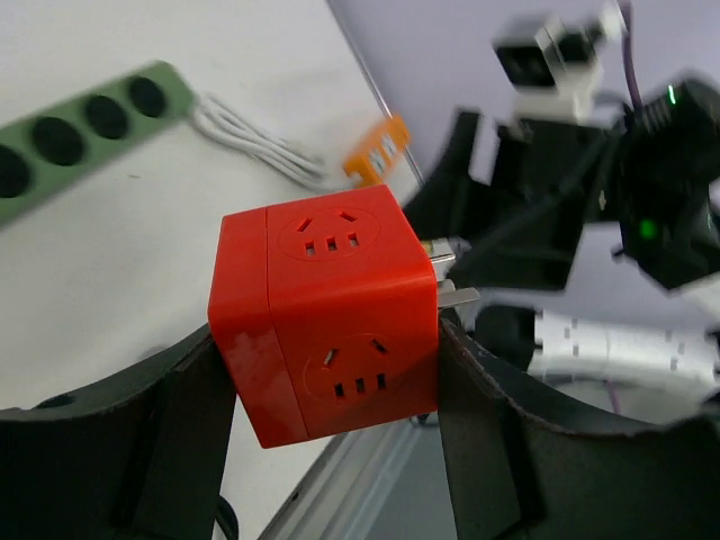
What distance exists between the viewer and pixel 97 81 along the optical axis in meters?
0.372

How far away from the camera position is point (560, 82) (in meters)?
0.280

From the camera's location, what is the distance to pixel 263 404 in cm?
12.5

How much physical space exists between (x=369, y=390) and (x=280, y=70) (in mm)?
530

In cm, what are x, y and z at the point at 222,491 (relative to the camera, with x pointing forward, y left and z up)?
(35.8, 11.2, -17.9)

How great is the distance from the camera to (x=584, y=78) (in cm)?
27.7

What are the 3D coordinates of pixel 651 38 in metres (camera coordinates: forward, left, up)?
(0.577, -0.389, 0.310)

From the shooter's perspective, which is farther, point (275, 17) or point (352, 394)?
point (275, 17)

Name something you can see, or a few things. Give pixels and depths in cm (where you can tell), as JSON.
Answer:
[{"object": "cube", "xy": [326, 309], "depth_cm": 11.0}, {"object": "white cable", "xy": [259, 140]}]

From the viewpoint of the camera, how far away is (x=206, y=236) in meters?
0.411

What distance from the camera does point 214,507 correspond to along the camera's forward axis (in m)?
0.114

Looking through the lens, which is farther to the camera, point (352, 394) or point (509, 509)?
point (352, 394)

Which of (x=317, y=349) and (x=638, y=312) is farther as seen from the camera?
(x=638, y=312)

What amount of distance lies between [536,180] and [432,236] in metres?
0.095

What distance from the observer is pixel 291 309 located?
0.358ft

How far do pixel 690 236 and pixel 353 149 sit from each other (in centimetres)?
42.5

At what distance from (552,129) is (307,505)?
379 millimetres

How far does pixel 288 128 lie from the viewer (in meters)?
0.538
